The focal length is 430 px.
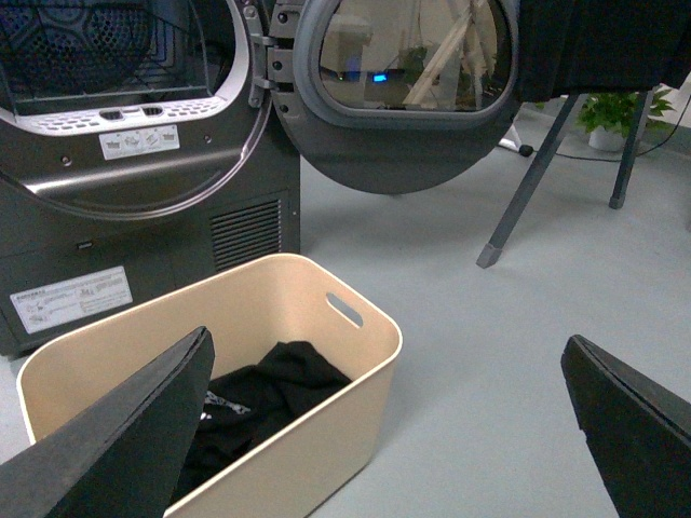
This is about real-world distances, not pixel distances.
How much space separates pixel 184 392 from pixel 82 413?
19mm

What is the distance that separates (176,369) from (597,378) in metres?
0.084

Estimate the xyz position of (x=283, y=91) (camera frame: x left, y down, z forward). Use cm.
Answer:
(11.4, -32.3, 79.6)

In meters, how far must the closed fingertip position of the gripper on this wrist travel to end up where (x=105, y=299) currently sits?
0.843

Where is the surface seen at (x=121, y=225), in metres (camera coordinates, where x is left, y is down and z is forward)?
(0.398, -0.072, 0.765)

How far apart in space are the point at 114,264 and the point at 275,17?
527 millimetres

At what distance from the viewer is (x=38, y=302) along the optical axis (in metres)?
0.745

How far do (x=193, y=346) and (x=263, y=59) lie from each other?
0.801m

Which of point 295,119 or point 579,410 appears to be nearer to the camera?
point 579,410

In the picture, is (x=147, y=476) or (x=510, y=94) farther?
(x=510, y=94)

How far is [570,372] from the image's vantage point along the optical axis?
9.7cm

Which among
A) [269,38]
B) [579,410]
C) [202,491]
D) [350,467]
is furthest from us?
[269,38]

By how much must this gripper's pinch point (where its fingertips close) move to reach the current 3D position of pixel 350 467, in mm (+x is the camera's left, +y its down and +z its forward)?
(3, 246, 459)

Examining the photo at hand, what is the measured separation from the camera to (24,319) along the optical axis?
742 millimetres

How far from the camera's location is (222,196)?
0.846 metres

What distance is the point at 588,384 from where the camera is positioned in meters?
0.090

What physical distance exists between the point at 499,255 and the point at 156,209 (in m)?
0.852

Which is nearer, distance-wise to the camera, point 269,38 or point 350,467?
point 350,467

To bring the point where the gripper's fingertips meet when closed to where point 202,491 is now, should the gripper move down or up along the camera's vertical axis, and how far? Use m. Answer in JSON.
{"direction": "down", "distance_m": 0.152}

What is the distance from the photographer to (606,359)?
0.289 feet

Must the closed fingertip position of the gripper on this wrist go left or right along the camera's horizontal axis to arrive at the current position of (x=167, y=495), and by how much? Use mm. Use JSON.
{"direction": "left", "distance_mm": 45}

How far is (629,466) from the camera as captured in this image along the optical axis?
0.080 metres

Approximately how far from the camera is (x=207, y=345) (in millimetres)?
98

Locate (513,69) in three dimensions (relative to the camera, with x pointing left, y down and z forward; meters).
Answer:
(-0.356, -0.413, 0.902)

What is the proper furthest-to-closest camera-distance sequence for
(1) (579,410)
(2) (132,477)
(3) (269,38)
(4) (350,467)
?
1. (3) (269,38)
2. (4) (350,467)
3. (1) (579,410)
4. (2) (132,477)

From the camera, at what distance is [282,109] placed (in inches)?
31.16

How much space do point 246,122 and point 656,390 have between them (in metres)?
0.833
